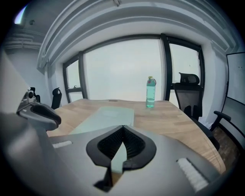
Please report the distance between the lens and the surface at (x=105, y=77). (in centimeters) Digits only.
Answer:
103.4
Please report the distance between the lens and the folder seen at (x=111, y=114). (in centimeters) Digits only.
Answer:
30.5
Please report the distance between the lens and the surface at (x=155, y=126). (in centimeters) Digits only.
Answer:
26.8
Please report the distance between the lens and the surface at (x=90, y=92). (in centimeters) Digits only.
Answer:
122.4
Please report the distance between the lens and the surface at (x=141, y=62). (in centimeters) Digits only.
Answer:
81.3
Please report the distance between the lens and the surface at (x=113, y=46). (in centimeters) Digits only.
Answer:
83.6
